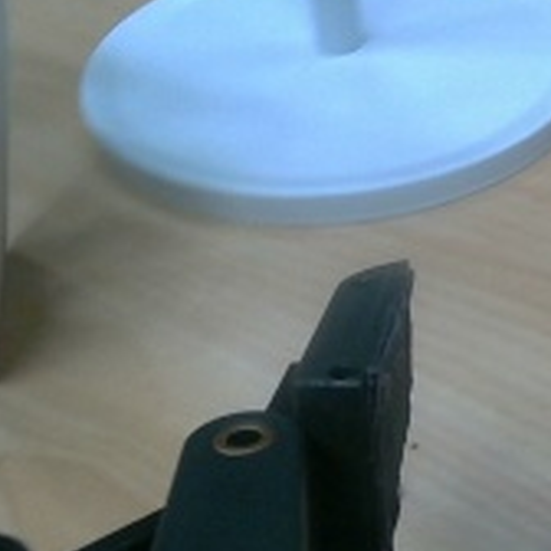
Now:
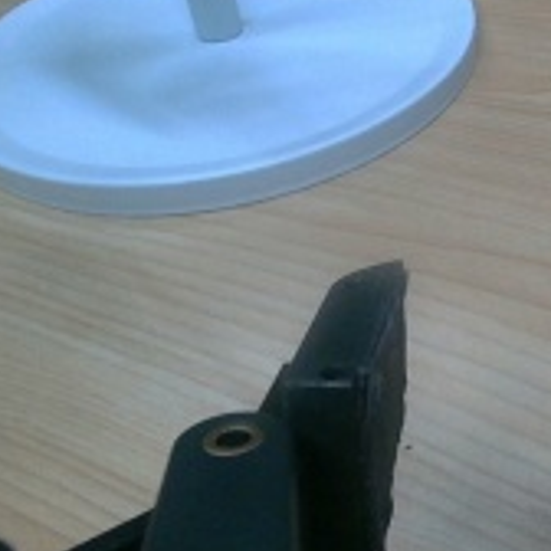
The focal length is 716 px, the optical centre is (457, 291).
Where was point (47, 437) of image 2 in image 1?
[178, 435]
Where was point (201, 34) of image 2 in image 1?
[323, 45]
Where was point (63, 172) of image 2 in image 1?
[194, 175]
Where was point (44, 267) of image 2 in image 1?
[172, 266]
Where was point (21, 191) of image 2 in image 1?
[151, 189]
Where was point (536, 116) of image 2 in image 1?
out of view
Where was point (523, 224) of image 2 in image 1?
out of view
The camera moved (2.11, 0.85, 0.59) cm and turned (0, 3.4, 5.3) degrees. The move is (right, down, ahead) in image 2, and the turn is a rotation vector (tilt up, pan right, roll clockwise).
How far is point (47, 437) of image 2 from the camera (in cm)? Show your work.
Match in image 1: (178, 435)
Lens distortion: small
Without the rotation = (178, 435) rotated by (0, -3.4, -5.3) degrees = (143, 466)
Parallax in x = 143 − 47 = 96 px
Pixels from centre = 143 − 457 = -314 px
Depth = (focal length × move right − pixels from centre × move ahead) ÷ parallax = (716 × 2.11 − (-314) × 0.59) ÷ 96 = (1510.76 − (-185.26)) ÷ 96 = 1696.02 ÷ 96 = 17.7 cm
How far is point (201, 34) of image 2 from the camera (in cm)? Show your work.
Match in image 1: (323, 45)
Lens distortion: small
Without the rotation = (323, 45) rotated by (0, -3.4, -5.3) degrees = (256, 57)
Parallax in x = 256 − 201 = 55 px
Pixels from centre = 256 − 457 = -201 px
Depth = (focal length × move right − pixels from centre × move ahead) ÷ parallax = (716 × 2.11 − (-201) × 0.59) ÷ 55 = (1510.76 − (-118.59)) ÷ 55 = 1629.35 ÷ 55 = 29.6 cm
